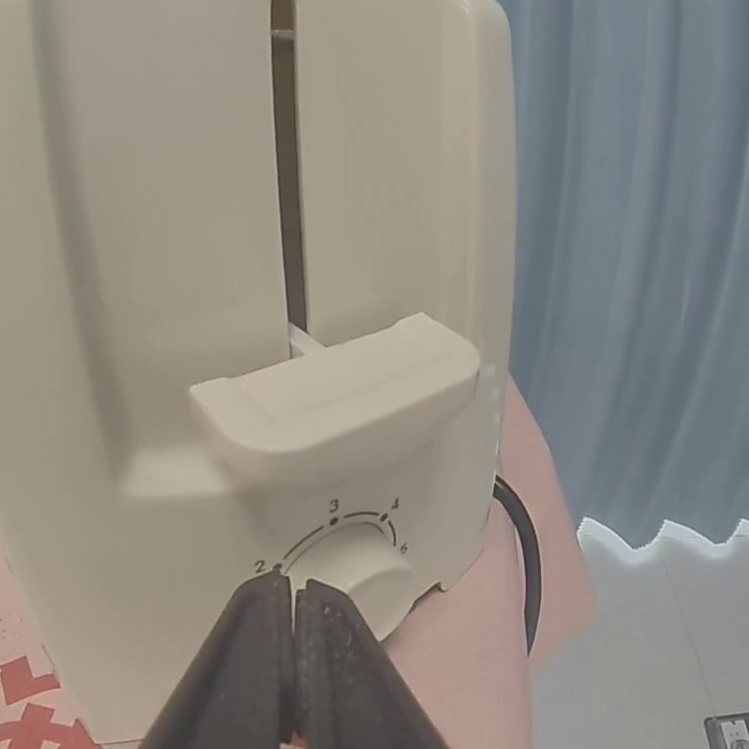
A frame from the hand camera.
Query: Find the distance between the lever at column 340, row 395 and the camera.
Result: 90 millimetres, roughly.
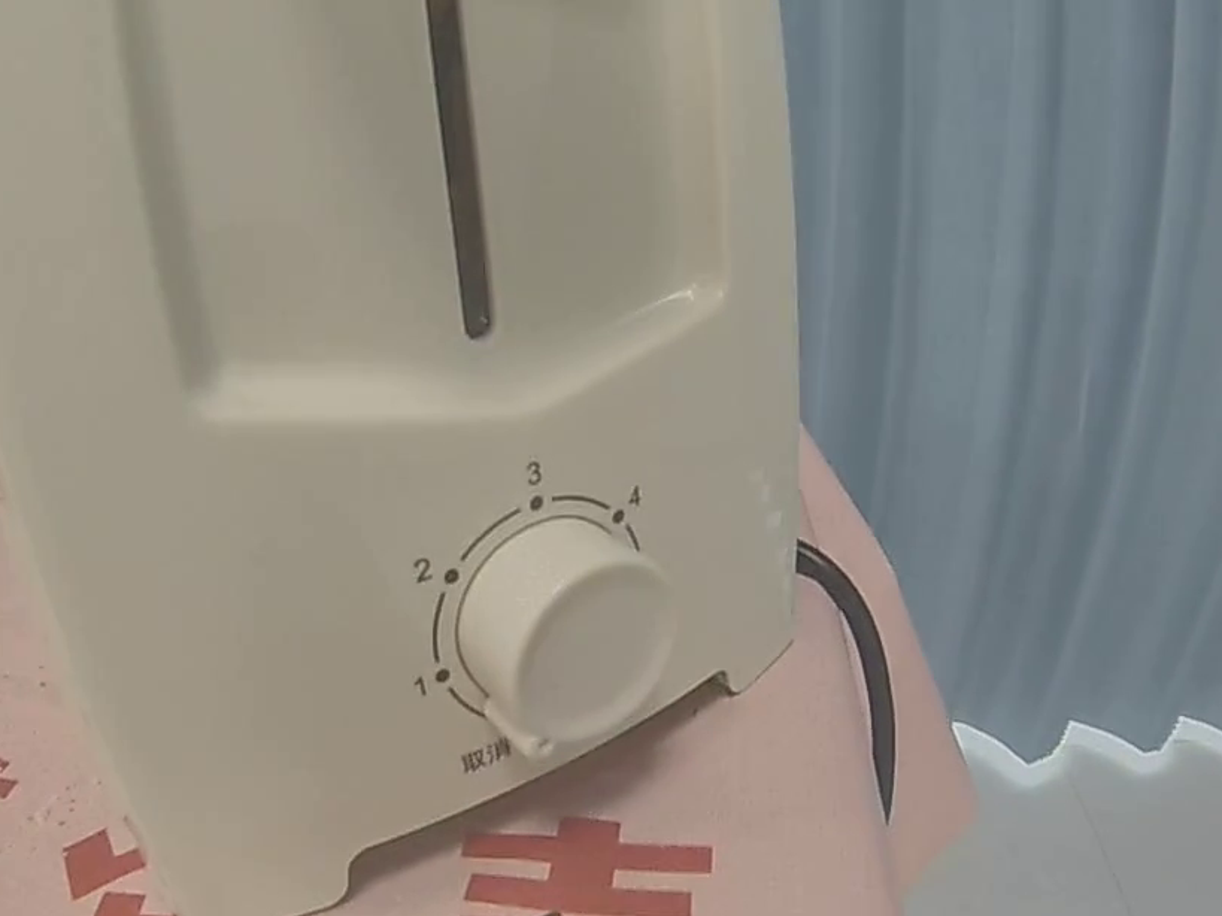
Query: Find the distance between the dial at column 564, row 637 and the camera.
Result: 100 millimetres, roughly.
